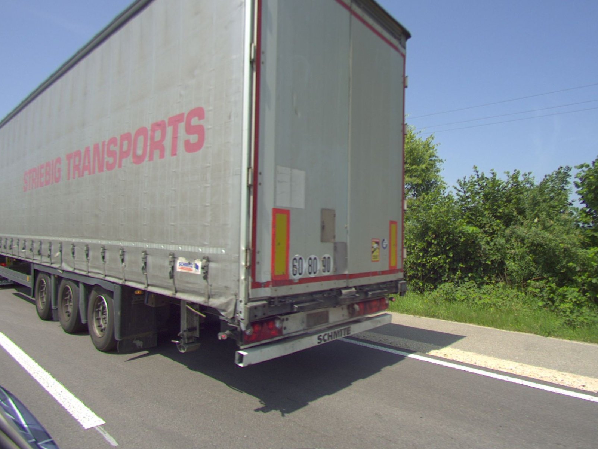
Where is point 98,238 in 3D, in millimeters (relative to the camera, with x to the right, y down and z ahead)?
(-2320, 156, 4392)

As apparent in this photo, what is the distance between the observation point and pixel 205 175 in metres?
3.06

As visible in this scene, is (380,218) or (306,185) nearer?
(380,218)

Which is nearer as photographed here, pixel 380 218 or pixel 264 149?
pixel 380 218

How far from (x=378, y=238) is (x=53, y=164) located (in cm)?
596

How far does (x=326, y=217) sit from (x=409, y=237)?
0.56m

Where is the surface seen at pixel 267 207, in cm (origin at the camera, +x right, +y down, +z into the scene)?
(-23, -12, 267)

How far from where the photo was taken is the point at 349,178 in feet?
7.13

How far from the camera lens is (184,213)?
10.6 feet

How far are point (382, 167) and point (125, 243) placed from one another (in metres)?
3.11

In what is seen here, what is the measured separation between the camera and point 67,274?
713 centimetres

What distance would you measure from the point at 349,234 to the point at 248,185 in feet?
3.30

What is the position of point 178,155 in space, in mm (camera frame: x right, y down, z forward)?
(-1106, -615, 3453)

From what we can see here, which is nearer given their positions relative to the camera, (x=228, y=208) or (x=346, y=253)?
(x=346, y=253)

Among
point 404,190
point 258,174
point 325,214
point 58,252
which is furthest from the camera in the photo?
point 58,252

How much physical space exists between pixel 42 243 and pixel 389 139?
6420mm

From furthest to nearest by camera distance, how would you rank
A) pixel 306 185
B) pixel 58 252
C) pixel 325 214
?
pixel 58 252, pixel 306 185, pixel 325 214

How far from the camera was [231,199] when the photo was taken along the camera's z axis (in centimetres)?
276

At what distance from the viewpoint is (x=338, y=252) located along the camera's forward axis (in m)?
2.12

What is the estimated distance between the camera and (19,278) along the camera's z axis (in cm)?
896

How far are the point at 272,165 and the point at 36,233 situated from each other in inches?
232

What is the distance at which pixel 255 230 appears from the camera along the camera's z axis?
8.49ft

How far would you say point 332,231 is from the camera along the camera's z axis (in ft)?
7.30
